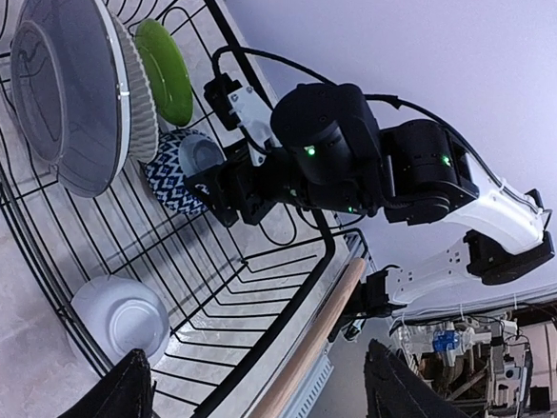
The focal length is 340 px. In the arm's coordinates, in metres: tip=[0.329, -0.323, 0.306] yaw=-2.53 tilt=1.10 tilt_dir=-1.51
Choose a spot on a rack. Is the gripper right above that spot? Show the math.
Rack: at (240, 288)
Going straight down, the gripper lands at: (94, 342)
Offset right in the image ~ 0.274 m
Offset up in the image ~ 0.084 m
Image right, in the arm's axes = (cos(yaw), sin(yaw)) = (cos(-2.53), sin(-2.53)) = (-0.819, -0.574)
Image up, in the arm's axes = (-sin(yaw), cos(yaw)) = (0.574, -0.819)
Move = offset right * image right + offset up * image up = 0.274 * (-0.819, -0.574) + 0.084 * (0.574, -0.819) = (-0.176, -0.226) m
Goal = tip + move = (0.329, -0.323) + (-0.176, -0.226) = (0.153, -0.549) m
Distance to move = sqrt((-0.176)**2 + (-0.226)**2) = 0.286 m
Lined up (within 0.02 m)? 0.286 >= 0.02, so no
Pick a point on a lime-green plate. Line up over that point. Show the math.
Lime-green plate: at (160, 53)
Going straight down, the gripper lands at: (94, 342)
Offset right in the image ~ 0.033 m
Offset up in the image ~ 0.300 m
Image right, in the arm's axes = (cos(yaw), sin(yaw)) = (cos(-2.53), sin(-2.53)) = (-0.819, -0.574)
Image up, in the arm's axes = (-sin(yaw), cos(yaw)) = (0.574, -0.819)
Move = offset right * image right + offset up * image up = 0.033 * (-0.819, -0.574) + 0.300 * (0.574, -0.819) = (0.145, -0.265) m
Goal = tip + move = (0.329, -0.323) + (0.145, -0.265) = (0.474, -0.588) m
Distance to move = sqrt(0.145**2 + (-0.265)**2) = 0.302 m
Already lined up (within 0.02 m)? 0.302 >= 0.02, so no
